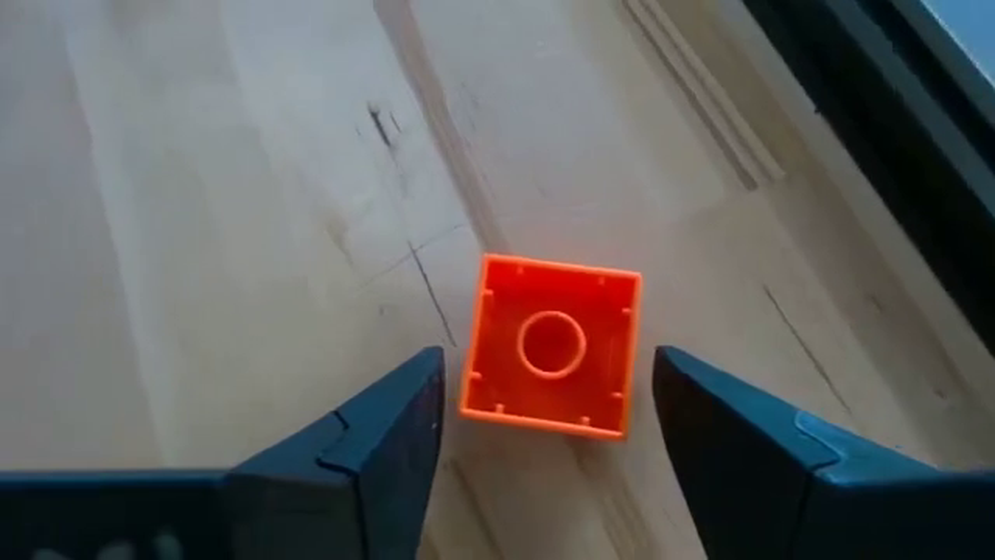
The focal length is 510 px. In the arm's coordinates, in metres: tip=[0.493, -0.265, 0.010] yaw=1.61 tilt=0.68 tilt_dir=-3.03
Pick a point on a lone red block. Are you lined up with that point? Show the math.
Lone red block: pixel (552, 346)
Going straight down, the gripper lands at: (557, 368)
Offset right in the picture ≈ -0.002 m
Offset up in the picture ≈ 0.003 m
Picture right, in the arm's axes = (cos(yaw), sin(yaw)) = (cos(1.61), sin(1.61)) = (-0.039, 0.999)
Picture up, in the arm's axes = (-sin(yaw), cos(yaw)) = (-0.999, -0.039)
Move = offset right × picture right + offset up × picture up = -0.002 × (-0.039, 0.999) + 0.003 × (-0.999, -0.039) = (-0.003, -0.002) m
New position = tip + move = (0.493, -0.265) + (-0.003, -0.002) = (0.490, -0.267) m
Distance to move = √((-0.003)² + (-0.002)²) = 0.004 m
Lined up (within 0.02 m)? 0.004 < 0.02, so yes
